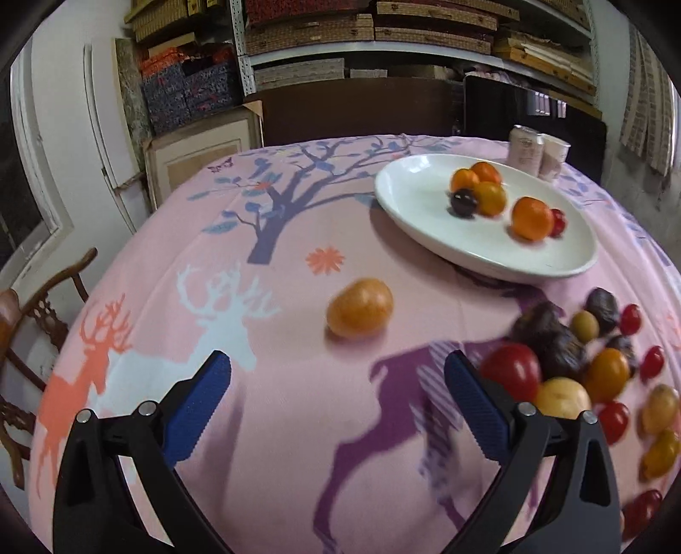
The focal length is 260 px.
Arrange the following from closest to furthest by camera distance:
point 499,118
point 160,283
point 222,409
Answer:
point 222,409
point 160,283
point 499,118

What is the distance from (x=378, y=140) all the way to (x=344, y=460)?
1.714 ft

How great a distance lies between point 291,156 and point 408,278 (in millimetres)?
361

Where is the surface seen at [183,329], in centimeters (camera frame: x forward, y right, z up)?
(17.2, -11.6, -3.6)

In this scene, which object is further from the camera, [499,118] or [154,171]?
[154,171]

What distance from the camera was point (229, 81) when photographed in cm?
87.4

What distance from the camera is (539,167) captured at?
34.2 centimetres

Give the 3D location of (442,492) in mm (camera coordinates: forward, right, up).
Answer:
(90, 52, -104)

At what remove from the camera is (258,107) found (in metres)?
0.877

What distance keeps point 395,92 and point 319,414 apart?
3.770 ft

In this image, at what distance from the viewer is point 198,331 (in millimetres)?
171

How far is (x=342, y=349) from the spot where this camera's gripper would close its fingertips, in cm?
3.0

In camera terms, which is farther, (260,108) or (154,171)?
(154,171)

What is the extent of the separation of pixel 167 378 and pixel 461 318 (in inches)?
8.06

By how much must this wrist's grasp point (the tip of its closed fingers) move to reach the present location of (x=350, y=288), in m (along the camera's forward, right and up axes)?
(0.016, 0.008, 0.031)

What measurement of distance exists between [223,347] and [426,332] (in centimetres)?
13.6

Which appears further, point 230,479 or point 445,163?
point 445,163

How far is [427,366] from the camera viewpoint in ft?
0.473

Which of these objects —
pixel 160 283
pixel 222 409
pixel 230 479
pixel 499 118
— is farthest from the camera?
pixel 499 118

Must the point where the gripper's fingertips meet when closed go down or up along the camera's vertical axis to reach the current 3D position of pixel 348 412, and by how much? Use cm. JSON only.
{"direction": "down", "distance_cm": 3.6}

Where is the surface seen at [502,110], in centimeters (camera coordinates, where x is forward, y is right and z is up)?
(76.5, 70.0, 71.9)

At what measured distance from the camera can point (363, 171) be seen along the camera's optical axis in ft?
1.182

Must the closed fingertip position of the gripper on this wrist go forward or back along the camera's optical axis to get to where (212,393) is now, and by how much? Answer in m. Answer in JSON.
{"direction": "back", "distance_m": 0.038}

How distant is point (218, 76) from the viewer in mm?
850

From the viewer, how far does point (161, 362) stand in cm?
15.0

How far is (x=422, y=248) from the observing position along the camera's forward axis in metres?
0.221

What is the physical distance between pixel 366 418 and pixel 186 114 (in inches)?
56.92
